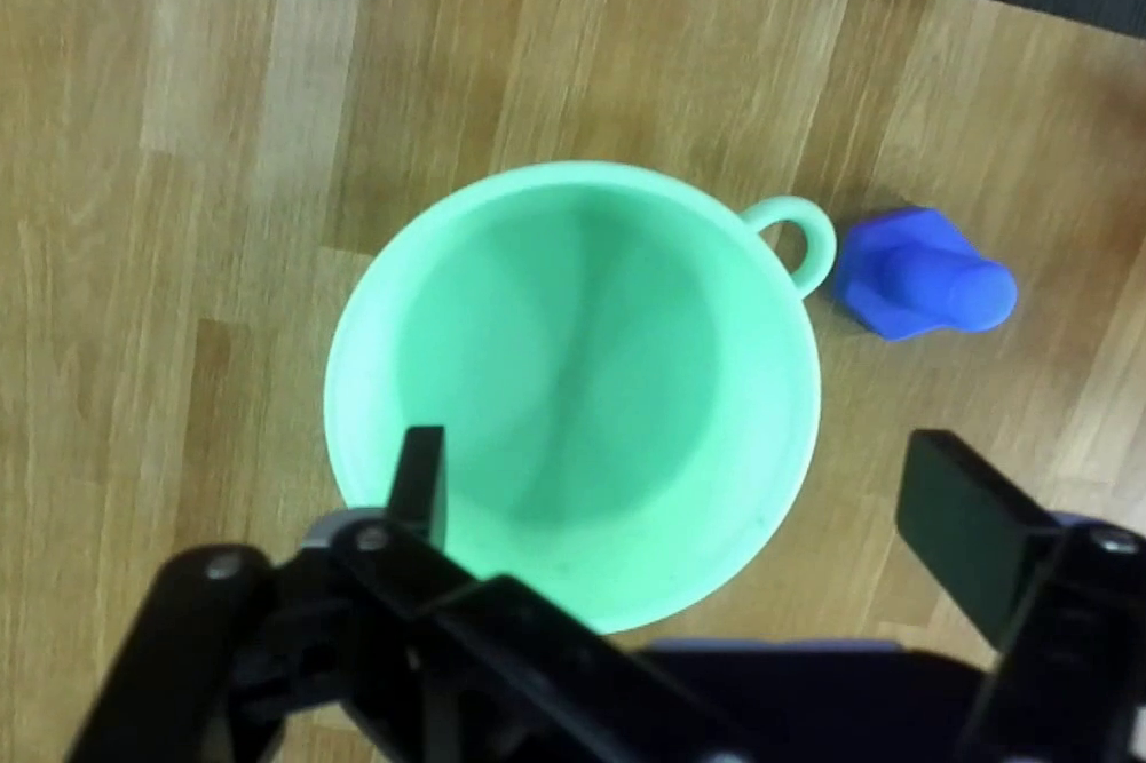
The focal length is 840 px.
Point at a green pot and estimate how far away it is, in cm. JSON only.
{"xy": [575, 324], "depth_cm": 31.4}
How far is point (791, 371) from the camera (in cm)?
26.2
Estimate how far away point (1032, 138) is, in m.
0.30
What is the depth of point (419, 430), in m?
0.15
